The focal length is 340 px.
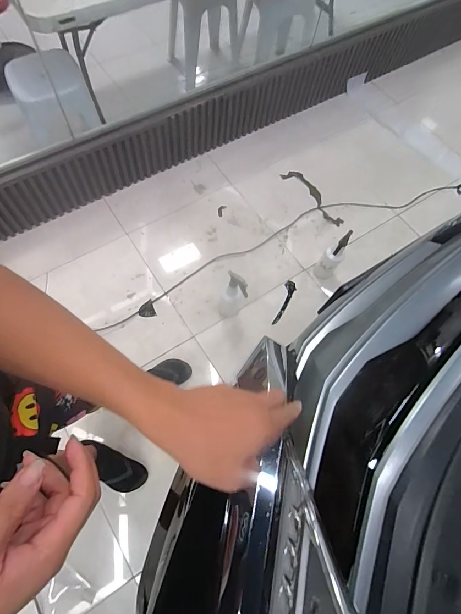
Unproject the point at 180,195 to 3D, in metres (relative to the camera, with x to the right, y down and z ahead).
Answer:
(-0.256, -0.551, 1.652)

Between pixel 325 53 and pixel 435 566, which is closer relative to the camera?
pixel 435 566

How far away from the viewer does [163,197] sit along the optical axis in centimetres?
165.8

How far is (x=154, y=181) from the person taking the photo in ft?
5.510

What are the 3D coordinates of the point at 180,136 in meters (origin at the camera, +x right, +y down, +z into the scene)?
(-0.249, -0.819, 1.610)

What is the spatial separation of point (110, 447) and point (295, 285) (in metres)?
1.005

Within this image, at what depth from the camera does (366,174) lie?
1.796 meters

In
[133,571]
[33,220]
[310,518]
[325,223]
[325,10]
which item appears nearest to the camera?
[310,518]

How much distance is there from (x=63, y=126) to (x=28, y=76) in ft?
1.309

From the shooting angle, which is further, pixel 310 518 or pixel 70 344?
pixel 310 518

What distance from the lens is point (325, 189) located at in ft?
5.833

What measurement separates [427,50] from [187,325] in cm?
215.3

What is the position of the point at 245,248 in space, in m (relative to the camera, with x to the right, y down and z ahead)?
(0.060, -0.274, 1.580)

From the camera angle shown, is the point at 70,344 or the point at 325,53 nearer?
the point at 70,344

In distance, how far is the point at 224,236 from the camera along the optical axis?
1597 millimetres

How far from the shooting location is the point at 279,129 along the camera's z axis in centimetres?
193.3

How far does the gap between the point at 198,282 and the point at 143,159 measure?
683 millimetres

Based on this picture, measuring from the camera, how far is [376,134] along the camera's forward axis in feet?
6.264

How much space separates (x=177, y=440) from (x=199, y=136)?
1725 mm

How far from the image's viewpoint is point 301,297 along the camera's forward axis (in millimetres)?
1511

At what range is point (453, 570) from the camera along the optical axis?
0.904 feet

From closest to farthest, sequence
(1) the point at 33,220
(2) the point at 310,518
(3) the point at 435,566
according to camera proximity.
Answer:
(3) the point at 435,566 < (2) the point at 310,518 < (1) the point at 33,220

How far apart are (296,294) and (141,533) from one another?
1.100 m
